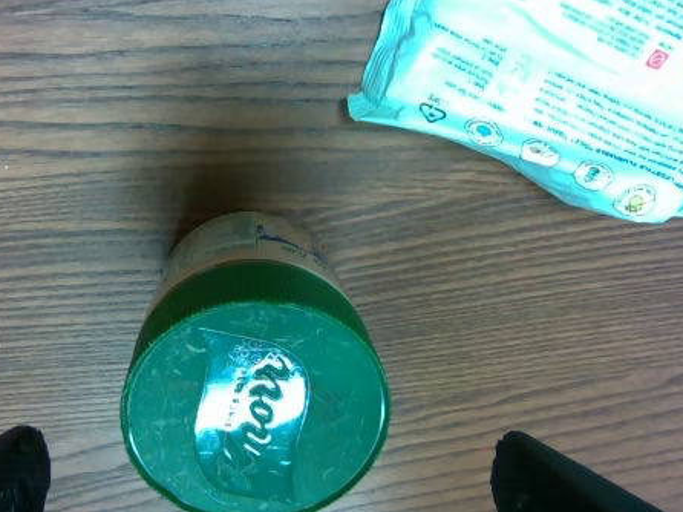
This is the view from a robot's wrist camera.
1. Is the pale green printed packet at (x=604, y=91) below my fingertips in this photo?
no
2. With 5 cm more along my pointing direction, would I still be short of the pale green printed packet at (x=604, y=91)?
yes
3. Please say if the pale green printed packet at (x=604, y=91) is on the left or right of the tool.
right
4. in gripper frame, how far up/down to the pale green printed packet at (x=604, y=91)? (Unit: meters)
up by 0.058 m
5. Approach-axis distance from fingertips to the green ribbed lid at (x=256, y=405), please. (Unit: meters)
~0.021 m
